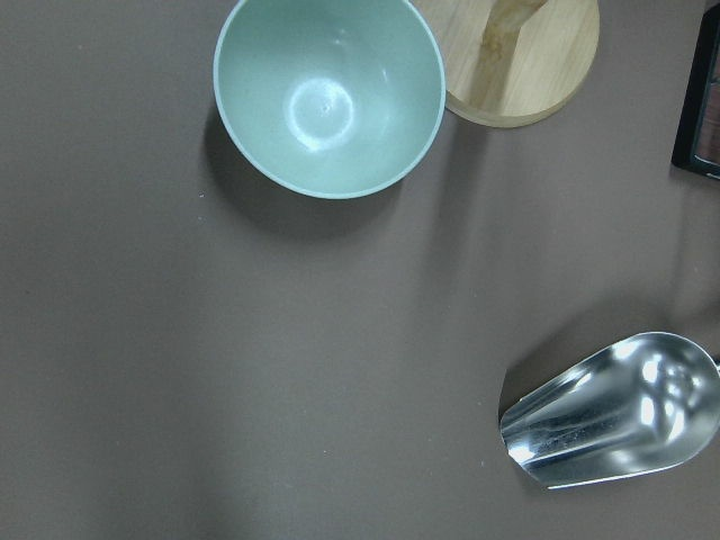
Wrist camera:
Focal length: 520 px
pixel of the smooth mint bowl: (327, 92)
camera range to the surface at (132, 244): 0.333 m
camera range to the surface at (61, 248): 0.325 m
pixel of the shiny metal scoop: (613, 419)
